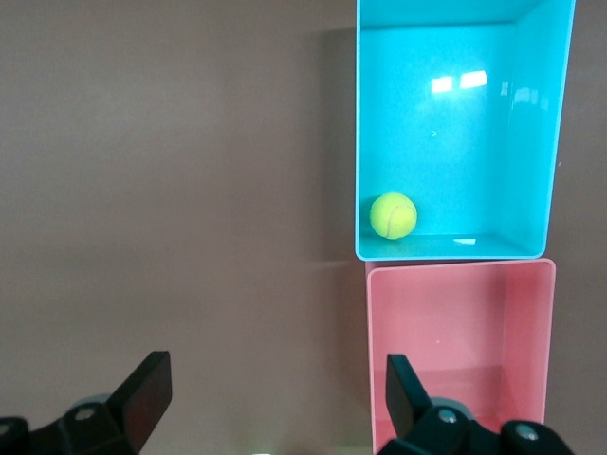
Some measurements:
The ball located at <393, 215> has a depth from the camera of 0.497m.
The camera sees the surface at <118, 218> at a depth of 0.575m.
The estimated depth of the surface at <322, 82> from the camera is 0.523m.
The picture puts the surface at <197, 199> at a depth of 0.564m.
The surface at <176, 398> sits 0.637m from the camera.
The straight-line distance between the ball located at <393, 215> and the surface at <197, 199> is 0.293m.
Measured from the camera, the surface at <434, 395> sits behind the surface at <396, 110> by 0.088m.
The straight-line distance between the surface at <176, 398> and the surface at <396, 110> is 0.599m.
